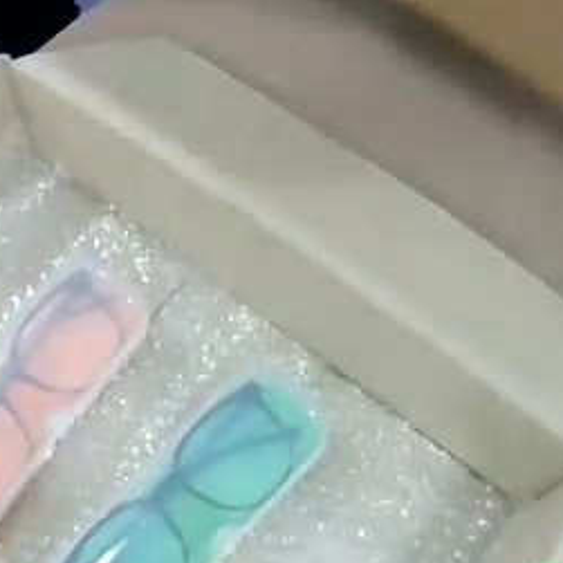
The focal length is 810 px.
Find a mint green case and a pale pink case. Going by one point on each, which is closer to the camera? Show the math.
Mint green case: at (187, 508), depth ≈ 38.1 cm
Pale pink case: at (28, 398), depth ≈ 43.3 cm
Comparison: 38.1 < 43.3
Closer: mint green case
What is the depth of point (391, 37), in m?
0.518
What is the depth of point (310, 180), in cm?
39.1
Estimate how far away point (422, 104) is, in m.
0.497
